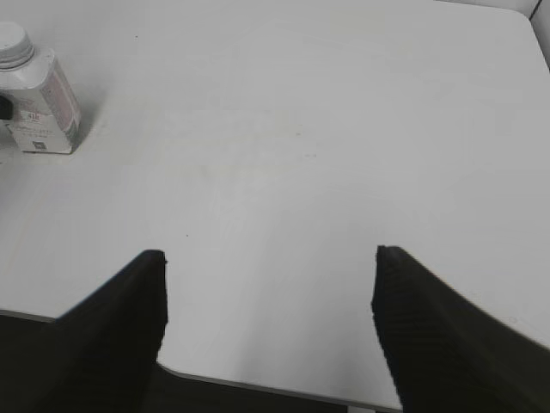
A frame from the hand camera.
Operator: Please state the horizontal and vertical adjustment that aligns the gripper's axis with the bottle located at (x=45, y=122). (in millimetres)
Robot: Left 213 millimetres, then down 36 millimetres.
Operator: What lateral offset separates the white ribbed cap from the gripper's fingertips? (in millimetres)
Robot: Left 206 millimetres.
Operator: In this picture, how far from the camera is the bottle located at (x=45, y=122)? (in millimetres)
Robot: About 408 millimetres.
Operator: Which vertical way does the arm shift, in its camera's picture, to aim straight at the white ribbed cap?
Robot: Up.
